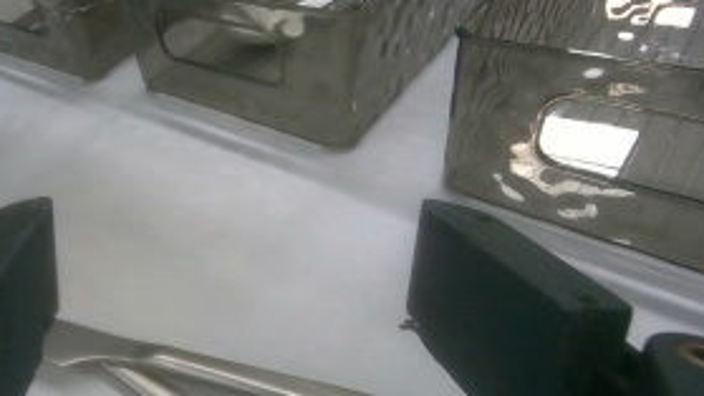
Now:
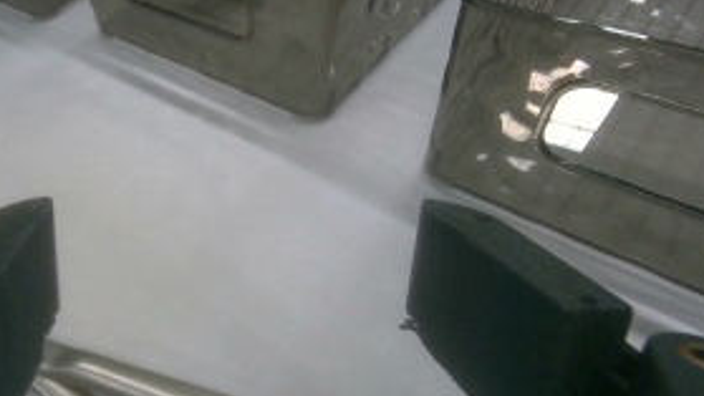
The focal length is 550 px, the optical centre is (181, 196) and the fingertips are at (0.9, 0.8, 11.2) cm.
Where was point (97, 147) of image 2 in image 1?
[151, 183]
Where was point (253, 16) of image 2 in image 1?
[284, 65]
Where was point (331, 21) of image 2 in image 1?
[351, 65]
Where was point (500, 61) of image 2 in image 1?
[499, 87]
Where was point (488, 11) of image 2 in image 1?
[482, 46]
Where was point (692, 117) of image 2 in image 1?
[681, 121]
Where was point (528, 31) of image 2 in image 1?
[519, 60]
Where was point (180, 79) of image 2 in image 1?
[220, 123]
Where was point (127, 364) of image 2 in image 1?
[199, 353]
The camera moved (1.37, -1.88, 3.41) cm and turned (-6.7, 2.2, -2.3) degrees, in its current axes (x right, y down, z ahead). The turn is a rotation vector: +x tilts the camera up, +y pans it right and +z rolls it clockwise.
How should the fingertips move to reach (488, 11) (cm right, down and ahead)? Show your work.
Same point in image 1: (482, 46)
Lens distortion: small, but the parallax is too slight for a reliable depth
Depth by eye ≈ 15.4 cm
Right of the camera = (x - centre x) · depth / focal length = (488 - 181) · 15.4 / 550 = 8.6 cm
Down from the camera = (y - centre y) · depth / focal length = (11 - 196) · 15.4 / 550 = -5.2 cm
Offset = (right, down, depth) - fingertips = (8.6, -5.2, 15.4) - (0.9, 0.8, 11.2) = (7.7, -6.0, 4.2) cm
Between the fingers? no
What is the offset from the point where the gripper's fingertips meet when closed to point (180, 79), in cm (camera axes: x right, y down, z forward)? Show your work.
Same point in image 1: (220, 123)
Lens distortion: small
With the camera's turn undone = (220, 123) rotated by (6.7, -2.2, 2.3) degrees = (204, 58)
Parallax in x = 204 - 180 = 24 px
Pixels from centre = 204 - 181 = 23 px
Depth = (focal length · move right - pixels from centre · move ahead) / parallax = (550 · 1.37 - 23 · 3.41) / 24 = (753.5 - 78.43) / 24 = 675.07 / 24 = 28.1 cm
Right of the camera = (x - centre x) · depth / focal length = (180 - 181) · 28.1 / 550 = -0.1 cm
Down from the camera = (y - centre y) · depth / focal length = (79 - 196) · 28.1 / 550 = -6.0 cm
Offset = (right, down, depth) - fingertips = (-0.1, -6.0, 28.1) - (0.9, 0.8, 11.2) = (-1.0, -6.8, 16.9) cm
Between the fingers? no
